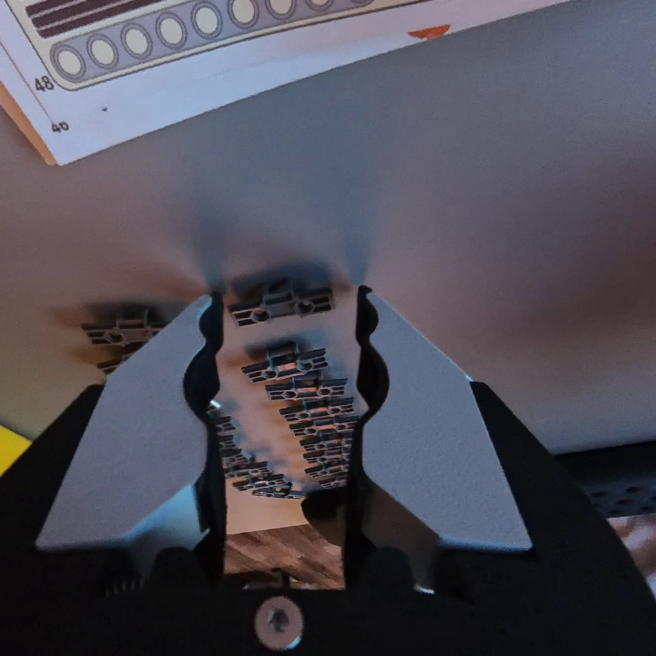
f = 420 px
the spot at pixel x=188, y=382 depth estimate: 9 centimeters
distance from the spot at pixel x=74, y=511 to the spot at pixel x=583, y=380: 23 centimeters
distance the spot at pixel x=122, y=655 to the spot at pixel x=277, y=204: 11 centimeters
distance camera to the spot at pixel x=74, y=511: 6 centimeters
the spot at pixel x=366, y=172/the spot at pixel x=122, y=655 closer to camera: the spot at pixel x=122, y=655
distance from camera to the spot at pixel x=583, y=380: 22 centimeters
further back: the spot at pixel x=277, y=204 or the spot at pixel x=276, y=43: the spot at pixel x=277, y=204
